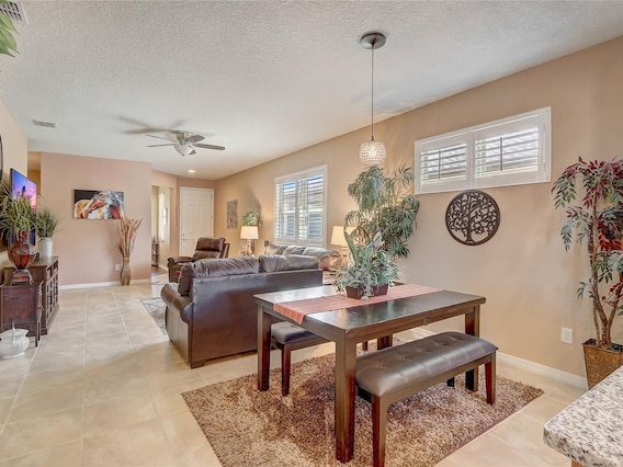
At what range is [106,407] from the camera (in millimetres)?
2239

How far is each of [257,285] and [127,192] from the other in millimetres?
5110

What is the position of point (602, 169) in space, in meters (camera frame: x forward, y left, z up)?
(2.45, -2.06, 0.45)

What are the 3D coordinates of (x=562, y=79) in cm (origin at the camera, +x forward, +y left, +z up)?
(285, -207, 128)

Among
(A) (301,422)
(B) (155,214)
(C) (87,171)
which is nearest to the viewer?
(A) (301,422)

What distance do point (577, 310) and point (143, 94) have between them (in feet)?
14.7

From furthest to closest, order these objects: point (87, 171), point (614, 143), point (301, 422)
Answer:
point (87, 171) → point (614, 143) → point (301, 422)

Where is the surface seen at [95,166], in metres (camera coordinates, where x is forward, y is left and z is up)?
(6.44, 4.29, 1.34)

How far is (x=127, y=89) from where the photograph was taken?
332 cm

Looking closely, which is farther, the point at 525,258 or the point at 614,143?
the point at 525,258

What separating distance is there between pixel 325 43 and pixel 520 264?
2536 mm

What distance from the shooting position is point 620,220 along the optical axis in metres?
2.41

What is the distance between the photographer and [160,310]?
4696mm

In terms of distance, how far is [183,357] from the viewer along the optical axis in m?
3.04

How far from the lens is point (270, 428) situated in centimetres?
203

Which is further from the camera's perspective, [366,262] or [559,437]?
[366,262]

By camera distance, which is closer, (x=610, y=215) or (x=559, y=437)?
(x=559, y=437)

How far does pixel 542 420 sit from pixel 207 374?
7.94 ft

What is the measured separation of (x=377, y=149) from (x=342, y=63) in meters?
0.86

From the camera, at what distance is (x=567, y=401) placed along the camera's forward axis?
2.45 meters

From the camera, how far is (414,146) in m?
4.00

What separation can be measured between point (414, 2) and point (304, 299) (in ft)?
6.73

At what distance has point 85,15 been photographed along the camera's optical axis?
2.18 m
